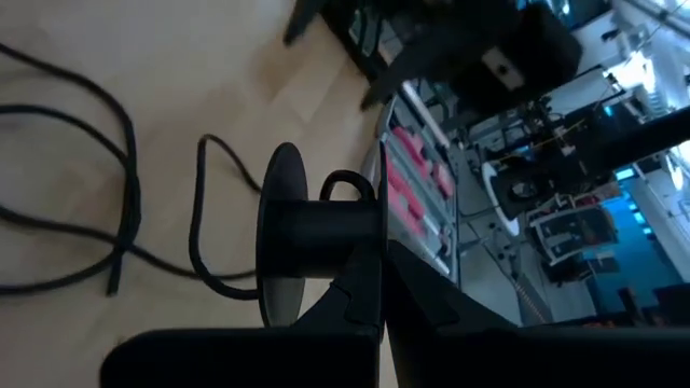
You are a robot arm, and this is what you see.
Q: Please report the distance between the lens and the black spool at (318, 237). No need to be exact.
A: 12 cm from the camera.
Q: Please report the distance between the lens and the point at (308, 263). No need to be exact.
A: 12 cm from the camera.
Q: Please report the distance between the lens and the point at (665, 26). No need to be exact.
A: 370 cm from the camera.
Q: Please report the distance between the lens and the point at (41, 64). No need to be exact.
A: 19 cm from the camera.
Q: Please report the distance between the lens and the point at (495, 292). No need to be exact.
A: 316 cm from the camera.
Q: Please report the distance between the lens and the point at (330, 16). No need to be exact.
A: 51 cm from the camera.
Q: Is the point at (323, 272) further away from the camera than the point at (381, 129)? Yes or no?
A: No
